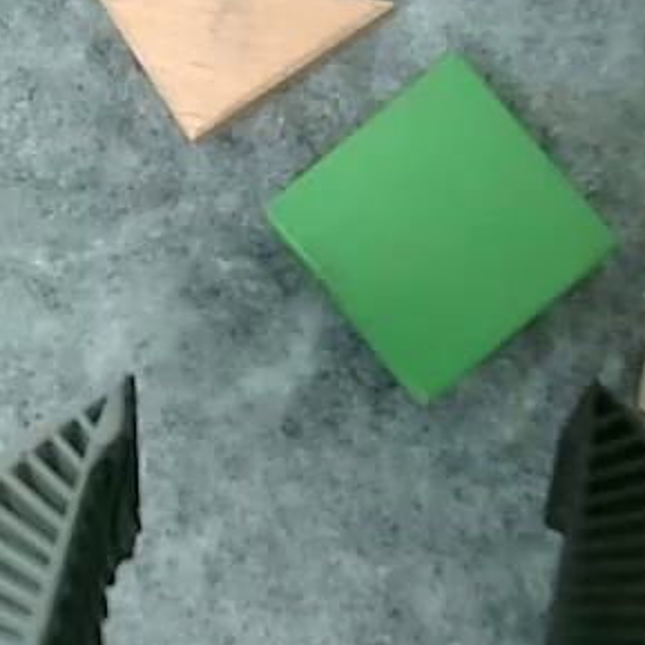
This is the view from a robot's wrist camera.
Query: What's the grasp width for the green square?
Options: 2 centimetres | 3 centimetres | 1 centimetre
Result: 3 centimetres
Query: Estimate, in the real 3D scene, the distance from the tan triangle at (222,30) to the green square at (443,224).
Options: 8 centimetres | 6 centimetres | 4 centimetres
Result: 4 centimetres
